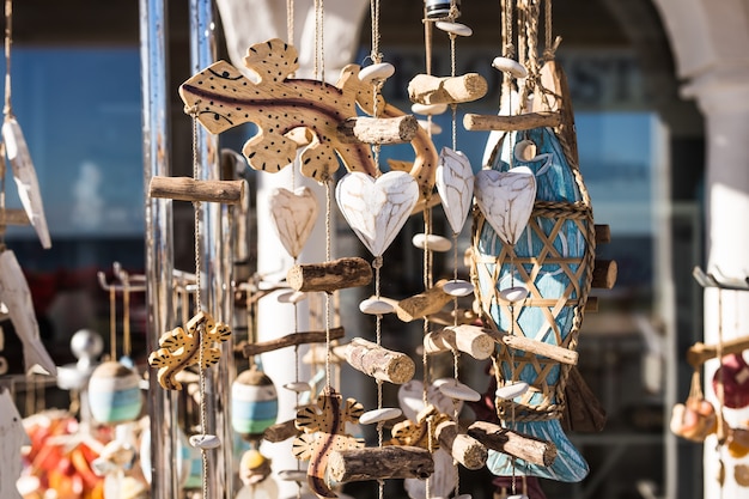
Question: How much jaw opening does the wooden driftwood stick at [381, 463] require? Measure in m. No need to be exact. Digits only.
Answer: 0.03

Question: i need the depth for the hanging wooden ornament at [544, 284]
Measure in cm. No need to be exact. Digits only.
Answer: 139

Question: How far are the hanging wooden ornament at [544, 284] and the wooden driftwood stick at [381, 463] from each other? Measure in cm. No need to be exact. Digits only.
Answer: 22

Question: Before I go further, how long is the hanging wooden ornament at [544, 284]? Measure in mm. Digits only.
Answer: 373

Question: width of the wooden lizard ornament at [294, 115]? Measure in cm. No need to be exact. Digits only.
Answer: 10

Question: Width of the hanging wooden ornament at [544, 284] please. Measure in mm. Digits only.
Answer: 97

